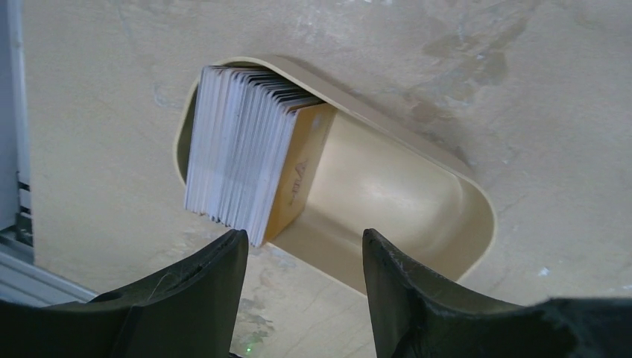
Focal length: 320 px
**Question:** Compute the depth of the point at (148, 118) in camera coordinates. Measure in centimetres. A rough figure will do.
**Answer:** I'd say 23 centimetres.

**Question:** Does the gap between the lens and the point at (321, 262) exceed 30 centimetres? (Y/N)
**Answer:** N.

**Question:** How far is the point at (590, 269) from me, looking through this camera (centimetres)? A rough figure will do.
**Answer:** Around 22 centimetres.

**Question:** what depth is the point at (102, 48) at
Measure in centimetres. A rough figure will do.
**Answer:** It's about 22 centimetres away.

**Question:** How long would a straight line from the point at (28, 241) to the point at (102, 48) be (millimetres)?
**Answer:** I'd say 248 millimetres.

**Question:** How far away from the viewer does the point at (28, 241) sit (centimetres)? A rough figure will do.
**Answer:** Roughly 33 centimetres from the viewpoint.

